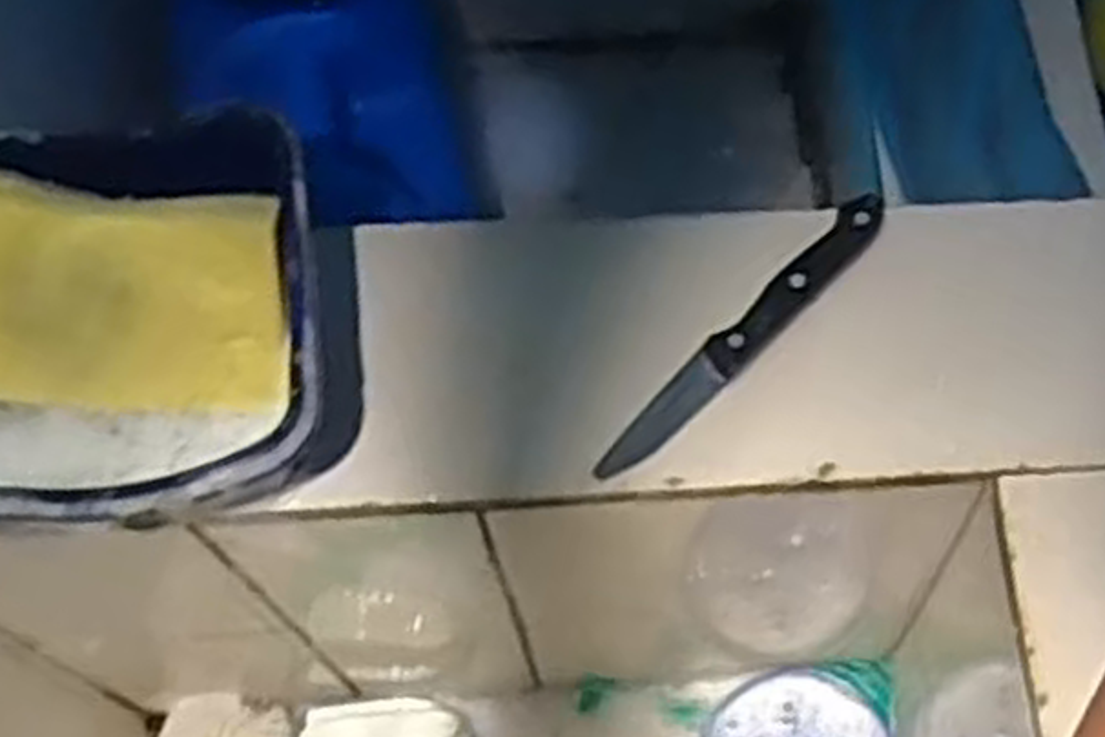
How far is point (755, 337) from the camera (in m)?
0.597
